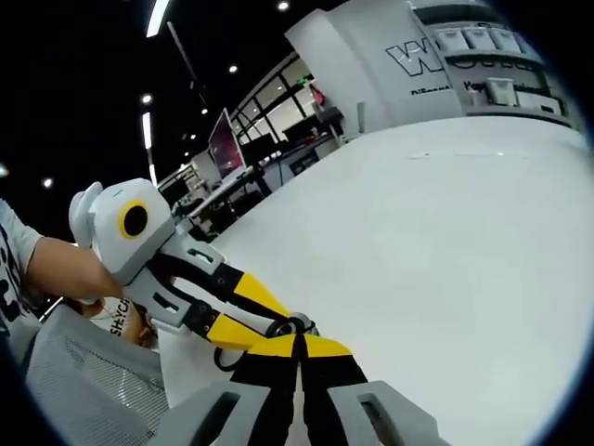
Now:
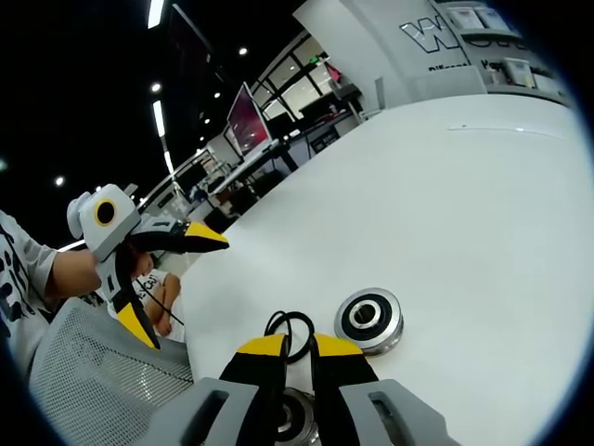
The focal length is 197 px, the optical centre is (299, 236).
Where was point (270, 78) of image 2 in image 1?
[257, 97]
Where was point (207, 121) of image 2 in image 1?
[193, 136]
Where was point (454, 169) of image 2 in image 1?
[403, 203]
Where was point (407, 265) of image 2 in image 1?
[335, 297]
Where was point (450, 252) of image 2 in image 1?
[375, 287]
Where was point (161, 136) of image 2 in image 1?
[148, 148]
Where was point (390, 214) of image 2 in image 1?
[332, 249]
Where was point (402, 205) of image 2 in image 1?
[345, 241]
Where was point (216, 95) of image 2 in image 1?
[204, 111]
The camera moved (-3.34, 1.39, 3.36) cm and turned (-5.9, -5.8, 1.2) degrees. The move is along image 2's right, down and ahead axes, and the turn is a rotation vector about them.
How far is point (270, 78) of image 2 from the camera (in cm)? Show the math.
In image 1: (257, 97)
Lens distortion: too large to triangulate
Depth by eye ≈ 319.1 cm
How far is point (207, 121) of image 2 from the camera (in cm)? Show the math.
In image 1: (193, 136)
Lens distortion: too large to triangulate
Depth by eye ≈ 362.5 cm
